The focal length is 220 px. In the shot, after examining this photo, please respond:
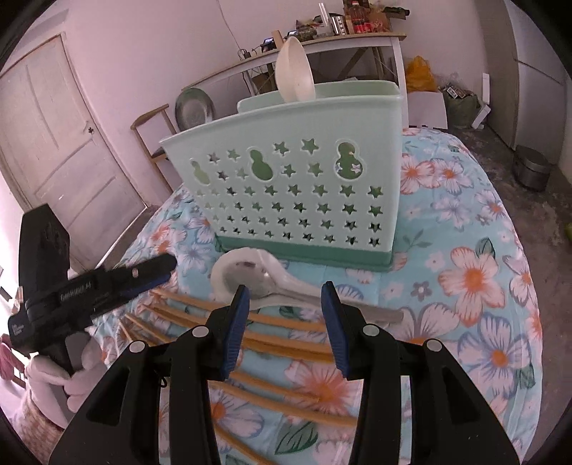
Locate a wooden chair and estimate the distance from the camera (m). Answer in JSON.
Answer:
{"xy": [148, 116], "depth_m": 1.238}

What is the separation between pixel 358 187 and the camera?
0.133 m

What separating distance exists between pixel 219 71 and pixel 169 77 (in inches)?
35.92

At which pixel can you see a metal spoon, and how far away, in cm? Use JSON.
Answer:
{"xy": [260, 282], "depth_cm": 20.8}

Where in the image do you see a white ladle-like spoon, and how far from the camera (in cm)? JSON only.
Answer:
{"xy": [225, 275], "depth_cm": 21.9}

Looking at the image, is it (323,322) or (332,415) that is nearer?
(332,415)

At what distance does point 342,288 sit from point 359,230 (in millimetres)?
53

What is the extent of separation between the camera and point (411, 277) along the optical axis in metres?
0.165

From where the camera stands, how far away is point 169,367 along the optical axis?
0.212ft

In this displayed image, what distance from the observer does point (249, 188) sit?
0.169 m

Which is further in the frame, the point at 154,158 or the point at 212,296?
the point at 154,158

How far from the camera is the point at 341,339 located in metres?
0.076

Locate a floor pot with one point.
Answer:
(532, 167)

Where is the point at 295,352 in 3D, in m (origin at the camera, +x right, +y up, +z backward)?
(0.009, -0.088, -0.152)

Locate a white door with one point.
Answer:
(60, 142)

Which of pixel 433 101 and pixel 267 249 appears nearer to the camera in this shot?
pixel 267 249

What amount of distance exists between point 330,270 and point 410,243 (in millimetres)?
83

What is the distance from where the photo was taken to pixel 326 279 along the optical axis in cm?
19.2

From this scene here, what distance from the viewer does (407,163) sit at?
9.57 inches

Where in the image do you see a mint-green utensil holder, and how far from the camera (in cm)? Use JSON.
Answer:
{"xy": [286, 178], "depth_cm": 14.8}

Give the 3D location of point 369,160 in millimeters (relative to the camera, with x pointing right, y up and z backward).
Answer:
(50, 44, -115)

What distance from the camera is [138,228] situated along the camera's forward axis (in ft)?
4.797

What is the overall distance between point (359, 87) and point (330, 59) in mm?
1999
